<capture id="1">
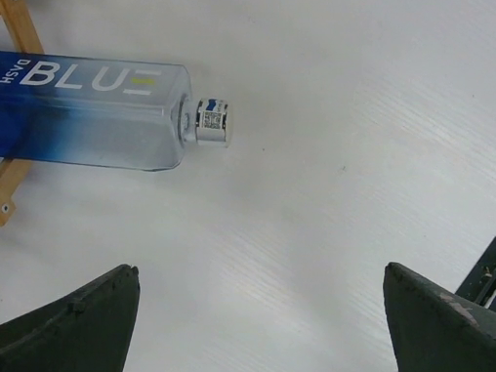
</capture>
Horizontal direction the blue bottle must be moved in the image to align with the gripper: right.
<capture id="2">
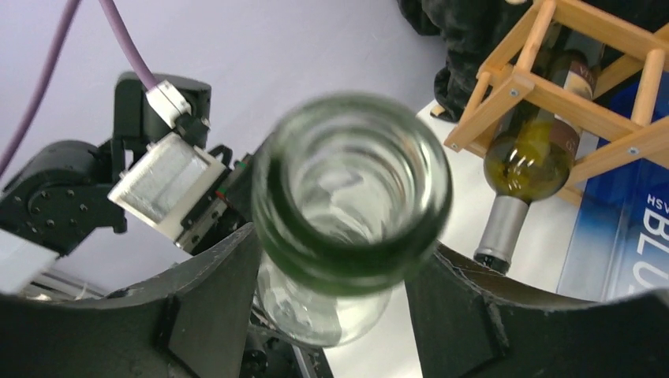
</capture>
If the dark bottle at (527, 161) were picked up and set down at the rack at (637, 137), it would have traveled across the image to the right.
